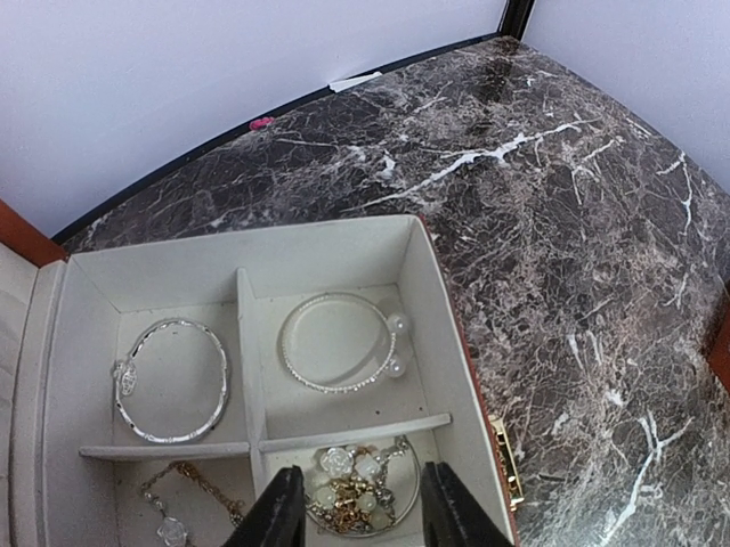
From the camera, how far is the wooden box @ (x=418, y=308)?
18.6cm
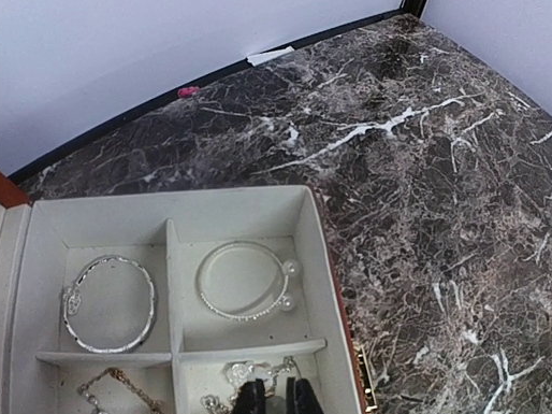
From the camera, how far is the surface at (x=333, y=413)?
17.9cm
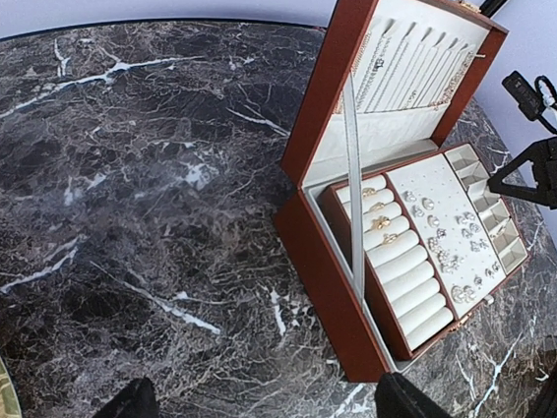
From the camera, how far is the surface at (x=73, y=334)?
20.4cm
